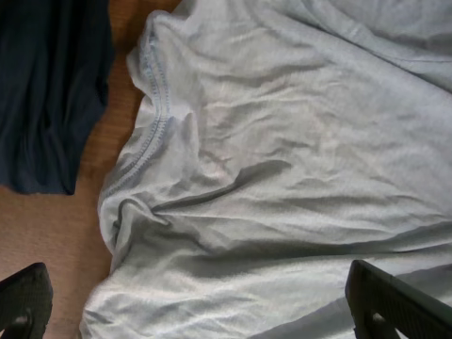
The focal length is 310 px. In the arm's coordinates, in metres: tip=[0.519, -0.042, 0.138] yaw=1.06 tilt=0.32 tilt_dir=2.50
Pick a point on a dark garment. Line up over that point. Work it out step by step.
Dark garment: at (7, 59)
Going straight down, the gripper lands at: (192, 188)
Offset right in the image ≈ -0.106 m
Offset up in the image ≈ 0.084 m
Image right, in the arm's axes = (cos(yaw), sin(yaw)) = (cos(1.06), sin(1.06)) = (0.489, 0.872)
Image up, in the arm's axes = (-sin(yaw), cos(yaw)) = (-0.872, 0.489)
Move = offset right × image right + offset up × image up = -0.106 × (0.489, 0.872) + 0.084 × (-0.872, 0.489) = (-0.125, -0.051) m
New position = tip + move = (0.519, -0.042) + (-0.125, -0.051) = (0.394, -0.093) m
Length of the move = √((-0.125)² + (-0.051)²) = 0.135 m
Lined up before the move (within 0.02 m)? 0.135 ≥ 0.02, so no
